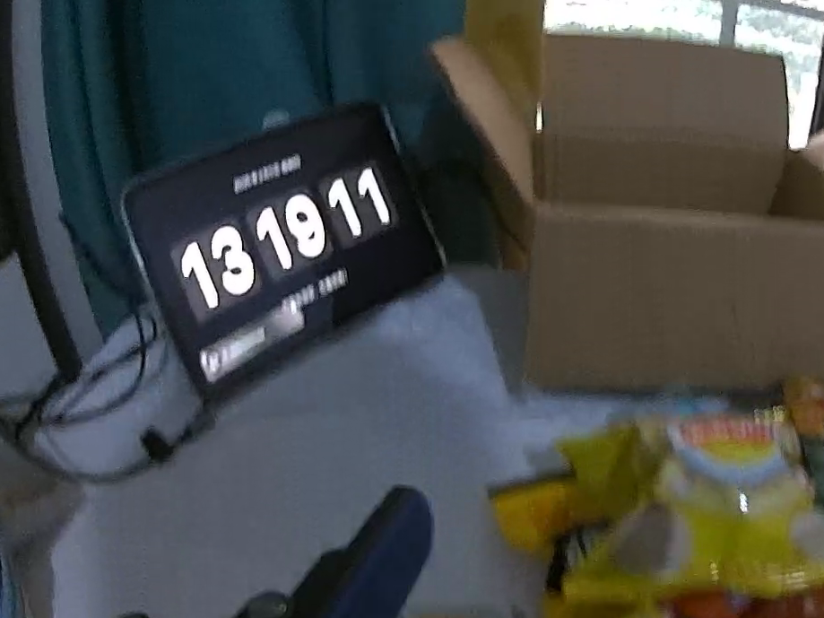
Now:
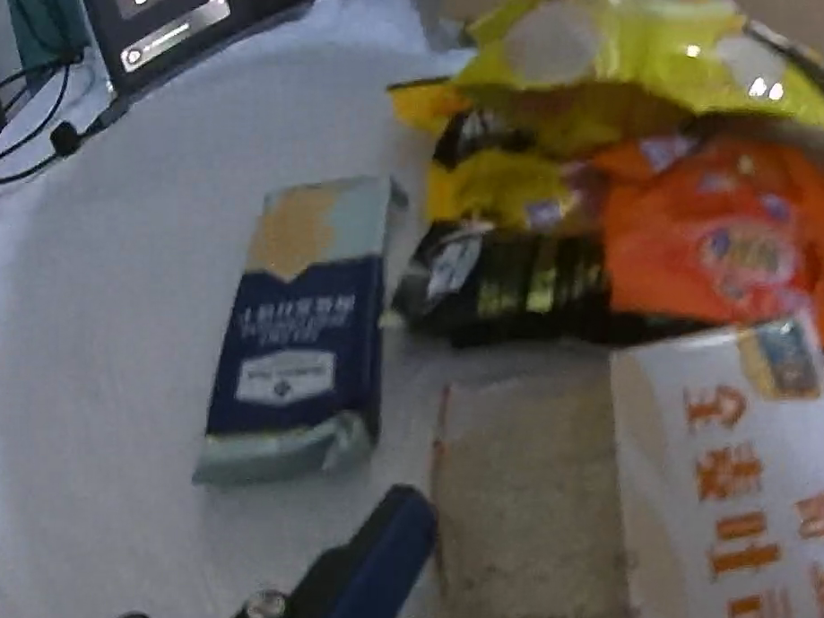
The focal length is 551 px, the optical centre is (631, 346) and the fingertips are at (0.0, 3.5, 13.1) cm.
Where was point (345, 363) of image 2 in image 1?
out of view
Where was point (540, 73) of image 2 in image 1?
[647, 576]
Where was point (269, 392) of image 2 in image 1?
out of view
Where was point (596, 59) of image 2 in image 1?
[693, 560]
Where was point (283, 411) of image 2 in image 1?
out of view
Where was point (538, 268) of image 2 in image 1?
out of view
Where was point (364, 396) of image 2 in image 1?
out of view
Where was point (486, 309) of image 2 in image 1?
out of view
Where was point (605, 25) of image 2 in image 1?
[699, 530]
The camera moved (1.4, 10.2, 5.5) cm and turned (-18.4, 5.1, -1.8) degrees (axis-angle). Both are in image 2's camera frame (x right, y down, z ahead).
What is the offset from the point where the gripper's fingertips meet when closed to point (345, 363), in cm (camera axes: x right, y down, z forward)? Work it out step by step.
In image 1: out of view, so can't triangulate
Depth: about 13.3 cm
Right of the camera: about -7.6 cm
Down from the camera: about 0.5 cm
Offset = (right, down, depth) - fingertips = (-7.6, 0.5, 13.3) - (0.0, 3.5, 13.1) = (-7.6, -3.0, 0.2) cm
Between the fingers? no
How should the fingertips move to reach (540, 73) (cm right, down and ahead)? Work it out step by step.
In image 1: (647, 576)
Lens distortion: too large to triangulate
Depth: about 15.1 cm
Right of the camera: about -2.8 cm
Down from the camera: about -8.3 cm
Offset = (right, down, depth) - fingertips = (-2.8, -8.3, 15.1) - (0.0, 3.5, 13.1) = (-2.8, -11.8, 2.0) cm
Between the fingers? no
